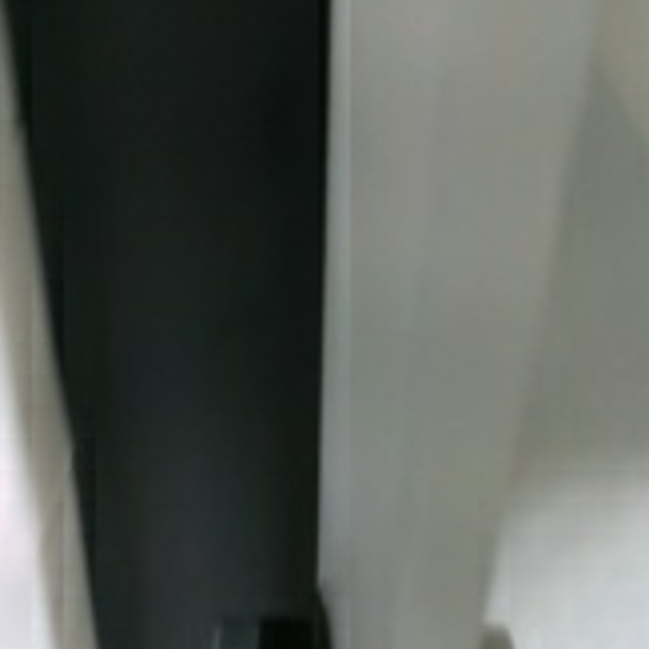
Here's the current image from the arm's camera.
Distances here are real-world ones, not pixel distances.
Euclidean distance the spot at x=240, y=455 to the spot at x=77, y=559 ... 1.8 inches
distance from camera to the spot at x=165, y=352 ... 6.5 inches
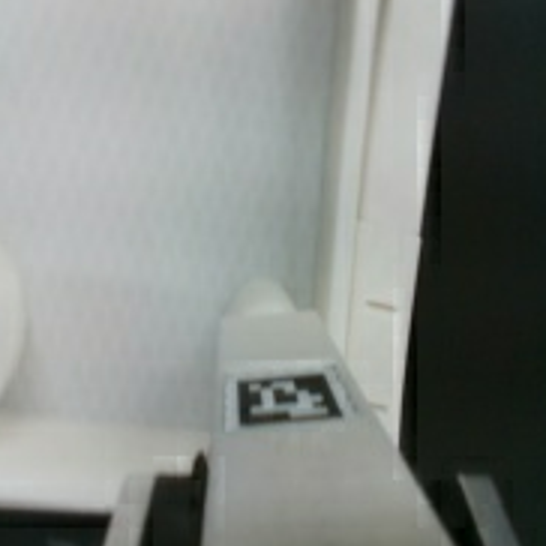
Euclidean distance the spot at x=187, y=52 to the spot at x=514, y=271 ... 5.5 inches
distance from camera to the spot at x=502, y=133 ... 7.4 inches
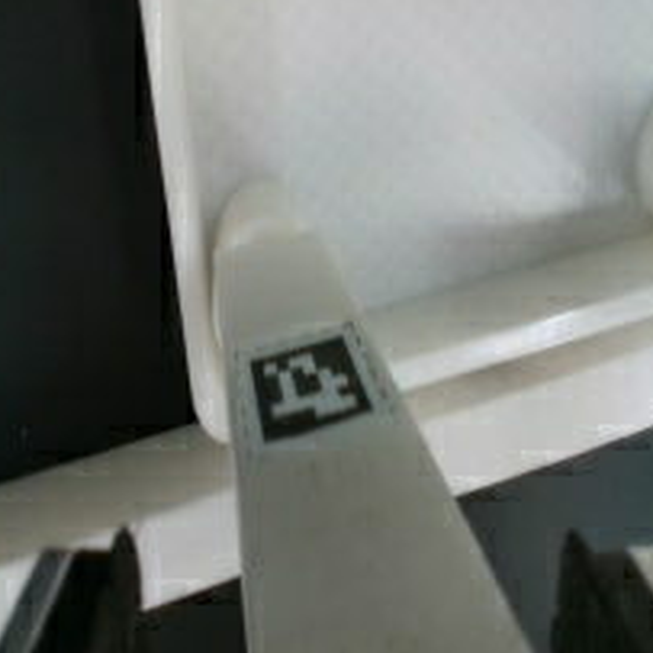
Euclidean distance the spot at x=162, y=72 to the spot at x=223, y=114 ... 1.3 inches
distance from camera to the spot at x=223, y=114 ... 6.6 inches
